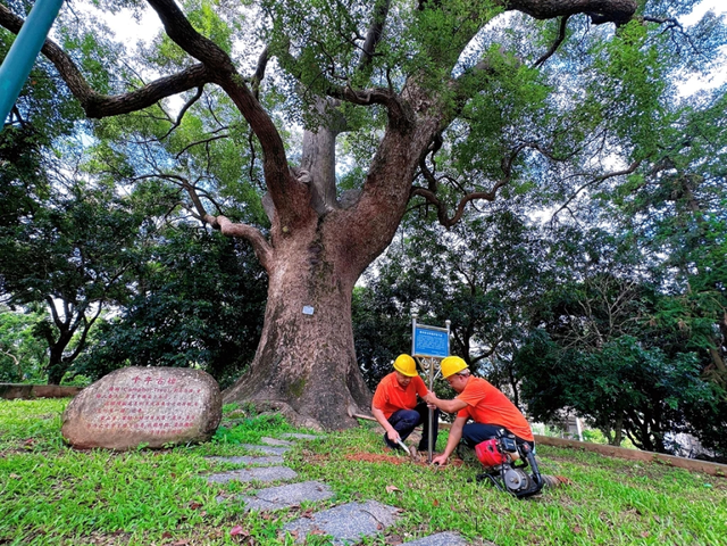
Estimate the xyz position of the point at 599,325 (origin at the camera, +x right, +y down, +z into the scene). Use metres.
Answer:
(5.53, 1.24, 8.00)

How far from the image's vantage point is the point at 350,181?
10656mm

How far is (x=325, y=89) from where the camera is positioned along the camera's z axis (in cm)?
516

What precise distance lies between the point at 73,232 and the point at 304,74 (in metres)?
6.94

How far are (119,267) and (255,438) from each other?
742 centimetres

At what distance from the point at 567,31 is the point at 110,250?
11922 millimetres

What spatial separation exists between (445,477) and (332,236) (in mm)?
4428

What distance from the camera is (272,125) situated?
5.18 m

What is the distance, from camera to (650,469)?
14.8ft

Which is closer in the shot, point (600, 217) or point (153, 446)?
point (153, 446)

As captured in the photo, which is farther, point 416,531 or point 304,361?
point 304,361

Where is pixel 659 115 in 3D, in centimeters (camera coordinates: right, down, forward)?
(527, -280, 607)

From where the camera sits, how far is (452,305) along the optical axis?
9.64 metres

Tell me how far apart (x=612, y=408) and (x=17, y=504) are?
9327mm

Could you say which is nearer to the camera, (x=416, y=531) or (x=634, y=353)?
(x=416, y=531)

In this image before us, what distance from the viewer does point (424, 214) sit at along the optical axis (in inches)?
412

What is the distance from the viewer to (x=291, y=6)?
4.18 m

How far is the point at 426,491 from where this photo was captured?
7.91 ft

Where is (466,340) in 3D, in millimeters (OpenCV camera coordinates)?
(3020, 1985, 10008)

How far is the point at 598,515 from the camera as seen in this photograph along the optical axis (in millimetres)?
2180

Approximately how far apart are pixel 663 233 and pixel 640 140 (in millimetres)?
2757

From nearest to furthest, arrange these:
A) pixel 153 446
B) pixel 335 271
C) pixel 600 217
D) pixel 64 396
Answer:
pixel 153 446, pixel 335 271, pixel 64 396, pixel 600 217

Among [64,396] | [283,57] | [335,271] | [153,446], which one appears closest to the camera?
[153,446]
